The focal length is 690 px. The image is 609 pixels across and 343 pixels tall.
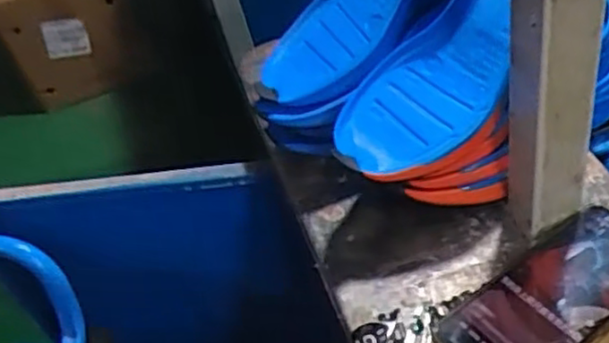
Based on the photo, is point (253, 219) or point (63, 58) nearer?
point (253, 219)

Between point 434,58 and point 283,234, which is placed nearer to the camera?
point 434,58

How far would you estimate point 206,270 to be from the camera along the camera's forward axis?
822 millimetres

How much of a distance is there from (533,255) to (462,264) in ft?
0.174

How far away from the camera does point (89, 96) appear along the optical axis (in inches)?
88.69

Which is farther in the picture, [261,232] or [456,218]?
[261,232]

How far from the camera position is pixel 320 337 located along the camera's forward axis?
0.881 meters

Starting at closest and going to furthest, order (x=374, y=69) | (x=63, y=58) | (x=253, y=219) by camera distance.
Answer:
(x=374, y=69) < (x=253, y=219) < (x=63, y=58)

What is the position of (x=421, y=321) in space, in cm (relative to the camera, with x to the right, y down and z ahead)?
(7.8, 10.0, 45.2)

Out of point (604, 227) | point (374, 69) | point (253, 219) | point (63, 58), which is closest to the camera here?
point (604, 227)

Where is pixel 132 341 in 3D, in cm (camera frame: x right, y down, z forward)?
(-20.7, 21.3, 90.8)

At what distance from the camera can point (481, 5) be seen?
48.4 centimetres

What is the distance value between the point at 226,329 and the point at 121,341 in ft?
0.435

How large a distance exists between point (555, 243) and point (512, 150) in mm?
73

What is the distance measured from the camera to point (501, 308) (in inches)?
16.71

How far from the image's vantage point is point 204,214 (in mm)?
757

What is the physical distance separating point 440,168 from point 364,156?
53 millimetres

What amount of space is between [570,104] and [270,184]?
366mm

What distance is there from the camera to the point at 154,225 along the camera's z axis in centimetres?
78.0

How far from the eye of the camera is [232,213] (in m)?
0.752

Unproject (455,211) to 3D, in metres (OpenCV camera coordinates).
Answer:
(0.115, 0.031, 0.514)

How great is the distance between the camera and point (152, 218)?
0.771 m

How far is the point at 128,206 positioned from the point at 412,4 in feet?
1.279
